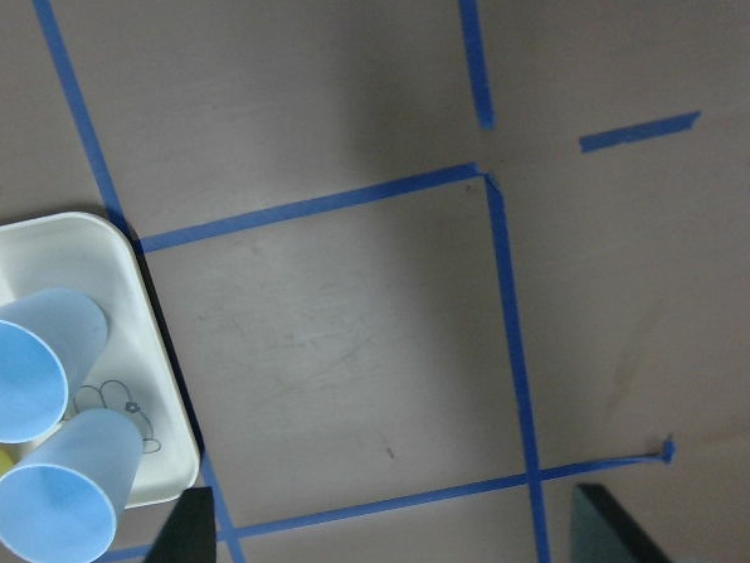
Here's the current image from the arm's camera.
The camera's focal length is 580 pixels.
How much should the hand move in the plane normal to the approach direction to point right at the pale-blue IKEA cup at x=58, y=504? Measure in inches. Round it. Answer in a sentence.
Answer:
Shift 8 inches left and 4 inches down.
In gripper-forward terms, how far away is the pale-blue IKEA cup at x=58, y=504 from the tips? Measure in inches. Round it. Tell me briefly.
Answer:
7 inches in the pointing direction.
